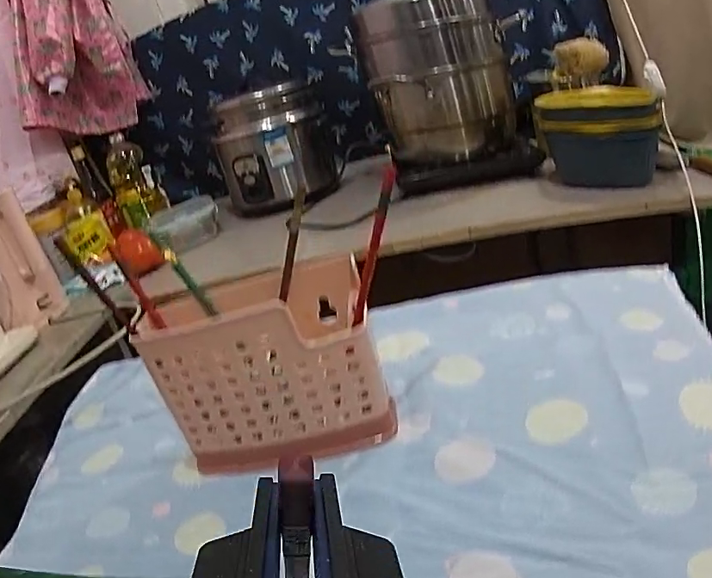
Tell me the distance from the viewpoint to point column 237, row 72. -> approx. 1248 millimeters
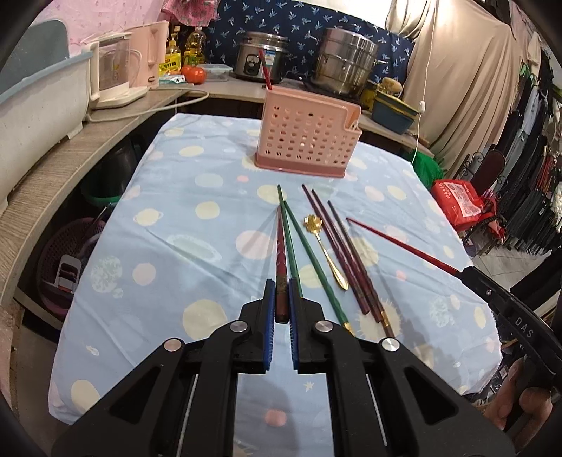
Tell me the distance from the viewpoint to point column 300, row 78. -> approx. 1084 millimeters
